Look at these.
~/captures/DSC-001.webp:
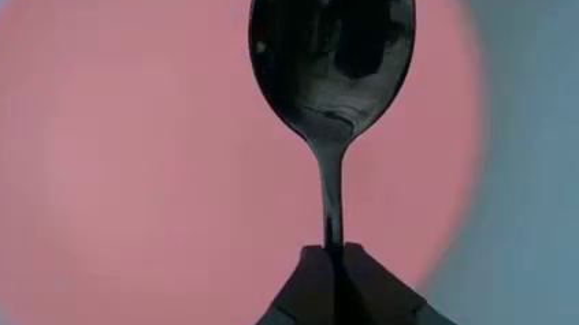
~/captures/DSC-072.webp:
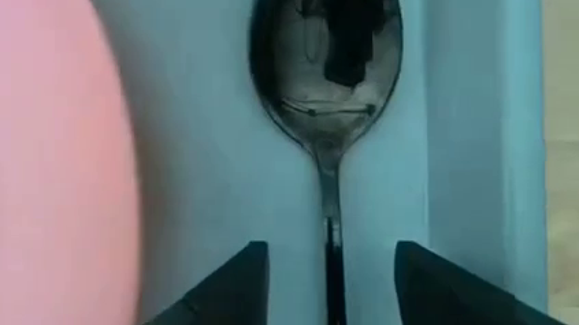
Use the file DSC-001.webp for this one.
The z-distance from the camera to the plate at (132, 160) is 23.2 centimeters.
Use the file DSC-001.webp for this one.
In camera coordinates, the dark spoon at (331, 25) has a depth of 9.8 centimeters.
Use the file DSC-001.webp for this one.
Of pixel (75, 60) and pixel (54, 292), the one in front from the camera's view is pixel (54, 292).
